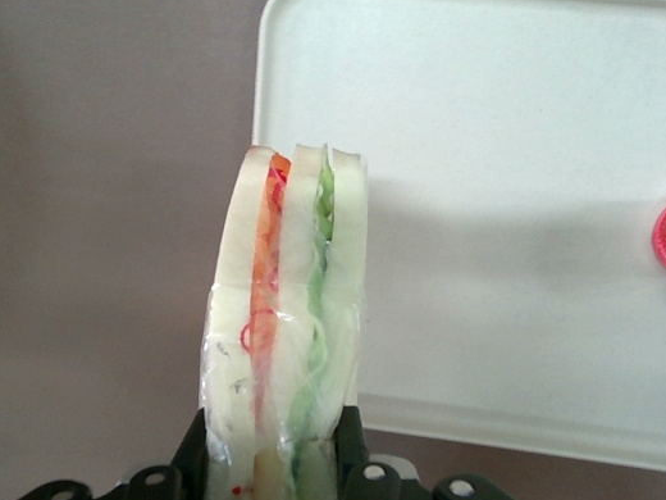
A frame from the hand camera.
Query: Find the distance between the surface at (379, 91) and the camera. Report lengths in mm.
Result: Around 276 millimetres
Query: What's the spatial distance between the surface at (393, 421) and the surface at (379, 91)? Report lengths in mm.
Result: Around 205 millimetres
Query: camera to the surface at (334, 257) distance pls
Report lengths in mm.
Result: Around 172 millimetres
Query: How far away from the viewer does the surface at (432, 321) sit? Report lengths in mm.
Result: Around 308 millimetres
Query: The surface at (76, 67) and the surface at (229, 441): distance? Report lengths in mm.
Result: Around 252 millimetres
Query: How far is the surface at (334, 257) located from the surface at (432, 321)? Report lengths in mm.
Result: Around 155 millimetres
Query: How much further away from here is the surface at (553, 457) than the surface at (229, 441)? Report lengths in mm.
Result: Around 194 millimetres
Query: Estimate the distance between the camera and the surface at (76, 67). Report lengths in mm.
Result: Around 284 millimetres
